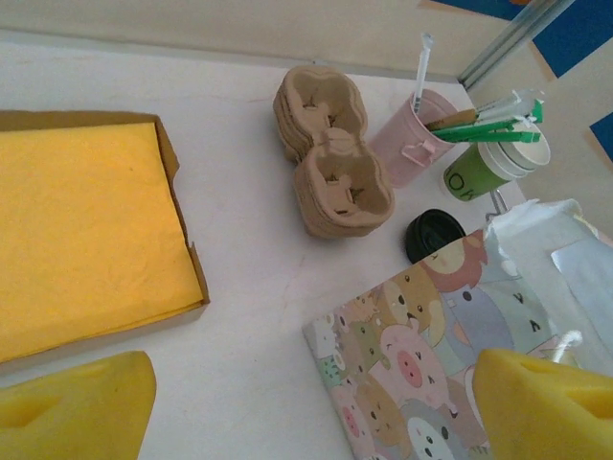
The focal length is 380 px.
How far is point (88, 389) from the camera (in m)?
0.071
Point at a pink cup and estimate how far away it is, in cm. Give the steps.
Pixel: (405, 146)
Edge pixels: (396, 113), (434, 160)
Apparent size = sqrt((434 - 396)^2 + (160 - 113)^2) = 60 px
Physical size ≈ 8.2 cm
Distance = focal length * physical size / apparent size = 380 * 8.2 / 60 = 51.9 cm
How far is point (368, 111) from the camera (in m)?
0.627
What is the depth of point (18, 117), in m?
0.332
